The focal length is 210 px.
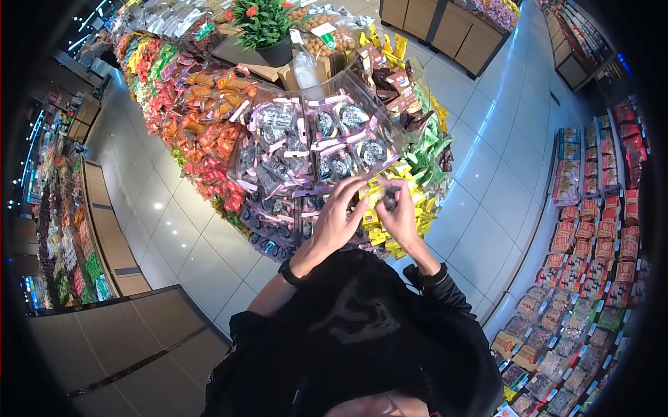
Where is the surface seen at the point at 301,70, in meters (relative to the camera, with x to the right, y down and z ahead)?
(-0.068, -0.311, 0.407)

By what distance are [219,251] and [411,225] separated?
1.90 metres

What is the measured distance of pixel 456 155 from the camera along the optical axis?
4082 mm

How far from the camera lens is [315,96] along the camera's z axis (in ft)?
1.64

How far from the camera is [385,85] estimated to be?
1.565ft

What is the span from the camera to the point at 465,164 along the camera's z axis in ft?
14.22

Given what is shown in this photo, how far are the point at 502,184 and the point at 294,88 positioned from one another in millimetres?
2412

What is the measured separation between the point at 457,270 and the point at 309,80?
182.8 centimetres

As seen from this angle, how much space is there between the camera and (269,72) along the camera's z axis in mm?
448

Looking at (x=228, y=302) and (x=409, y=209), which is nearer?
(x=409, y=209)

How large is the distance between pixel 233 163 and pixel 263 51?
30.3 centimetres

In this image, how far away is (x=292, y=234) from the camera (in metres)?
0.76

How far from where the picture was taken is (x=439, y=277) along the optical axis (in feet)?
1.36

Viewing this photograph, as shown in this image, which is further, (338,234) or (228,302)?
(228,302)

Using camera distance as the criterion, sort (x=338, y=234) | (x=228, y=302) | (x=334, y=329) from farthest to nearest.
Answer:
(x=228, y=302) > (x=338, y=234) > (x=334, y=329)

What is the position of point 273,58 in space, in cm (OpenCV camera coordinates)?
(-13.3, -34.6, 38.9)

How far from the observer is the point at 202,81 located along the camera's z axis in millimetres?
479

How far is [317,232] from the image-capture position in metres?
0.39

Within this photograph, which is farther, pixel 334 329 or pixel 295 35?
pixel 295 35

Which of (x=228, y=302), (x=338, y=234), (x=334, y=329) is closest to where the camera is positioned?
(x=334, y=329)

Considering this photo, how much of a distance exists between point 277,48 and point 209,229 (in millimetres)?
1908

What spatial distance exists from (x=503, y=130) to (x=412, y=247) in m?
2.36

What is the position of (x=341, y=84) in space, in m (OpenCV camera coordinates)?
(0.026, -0.326, 0.492)
